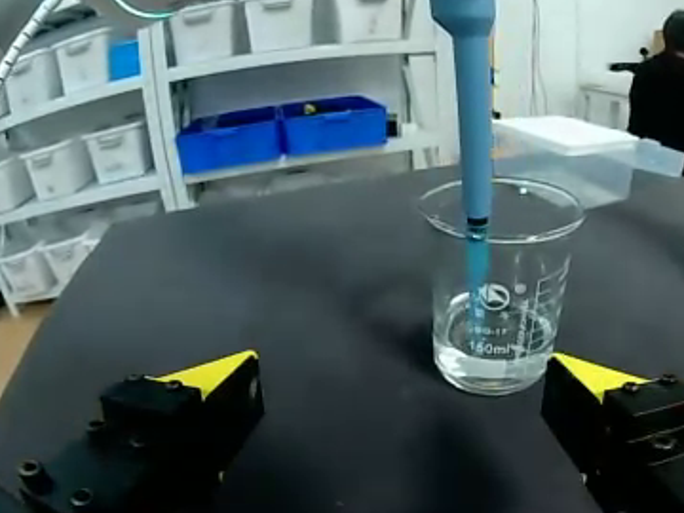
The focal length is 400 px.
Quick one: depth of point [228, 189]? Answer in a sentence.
It's 183.8 cm away.
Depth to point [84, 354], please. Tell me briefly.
Estimated at 21.7 cm.
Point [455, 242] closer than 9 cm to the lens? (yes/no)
No.
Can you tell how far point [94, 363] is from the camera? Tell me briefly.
20.9 cm from the camera.
